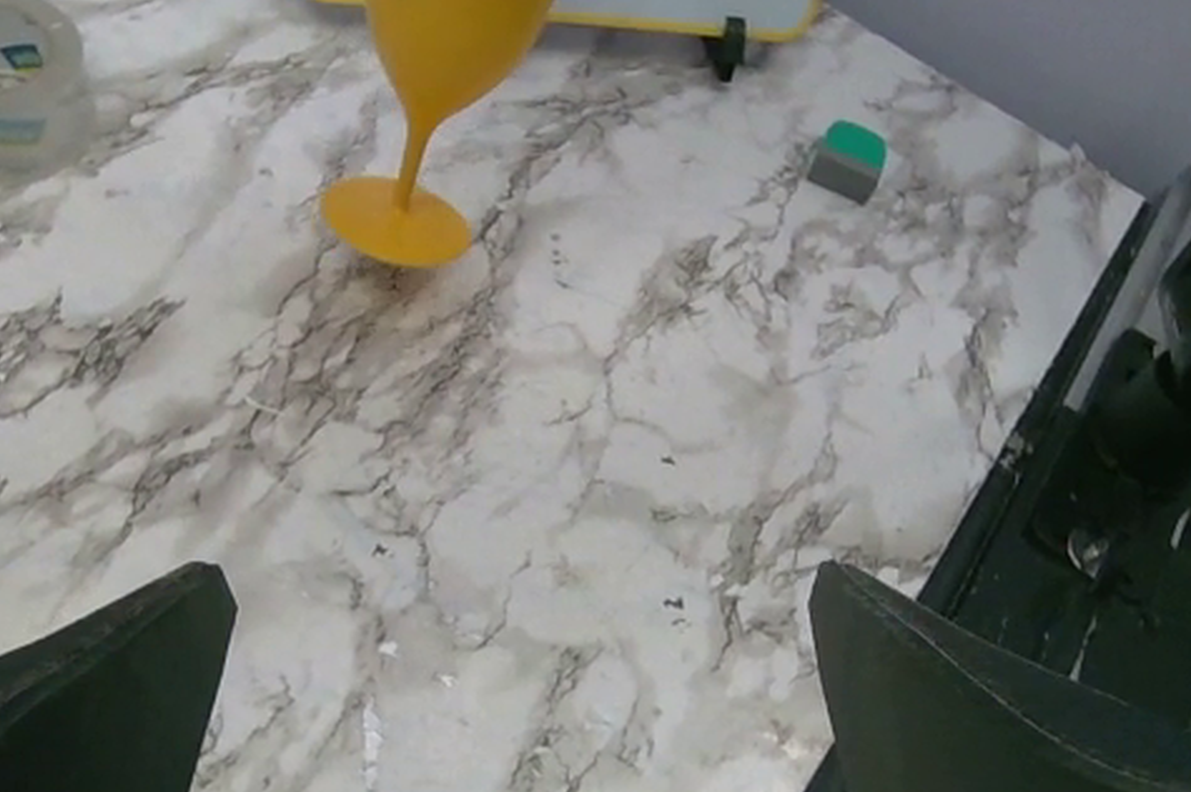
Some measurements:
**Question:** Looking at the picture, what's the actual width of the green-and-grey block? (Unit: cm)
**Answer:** 4.4

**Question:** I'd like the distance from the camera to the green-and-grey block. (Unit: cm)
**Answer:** 63.6

